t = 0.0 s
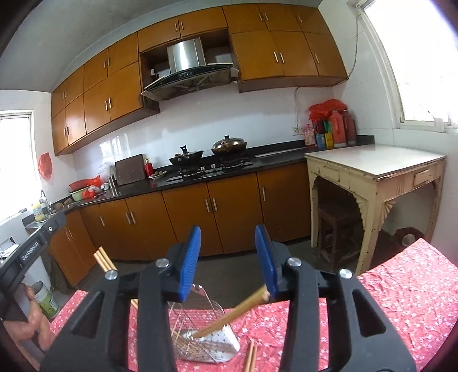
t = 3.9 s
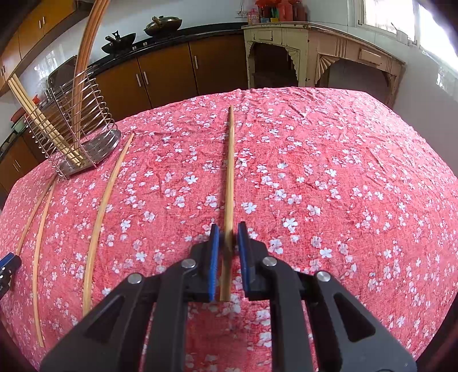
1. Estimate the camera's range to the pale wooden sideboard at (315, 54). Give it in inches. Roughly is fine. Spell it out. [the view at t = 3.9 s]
Seventeen inches.
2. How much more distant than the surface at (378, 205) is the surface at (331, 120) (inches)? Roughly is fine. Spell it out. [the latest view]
Four inches.
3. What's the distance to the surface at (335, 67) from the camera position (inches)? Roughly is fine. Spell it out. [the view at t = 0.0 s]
Forty-four inches.
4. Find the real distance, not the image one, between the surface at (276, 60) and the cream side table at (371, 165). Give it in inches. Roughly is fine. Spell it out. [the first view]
Forty-six inches.
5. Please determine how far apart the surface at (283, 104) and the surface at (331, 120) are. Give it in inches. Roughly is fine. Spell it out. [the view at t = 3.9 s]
Three inches.
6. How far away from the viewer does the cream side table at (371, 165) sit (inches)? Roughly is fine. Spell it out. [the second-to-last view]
Twenty-one inches.
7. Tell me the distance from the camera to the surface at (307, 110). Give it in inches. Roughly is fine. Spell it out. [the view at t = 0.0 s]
Sixty-two inches.
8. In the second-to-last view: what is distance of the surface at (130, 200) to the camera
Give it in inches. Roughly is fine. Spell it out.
Fifty inches.
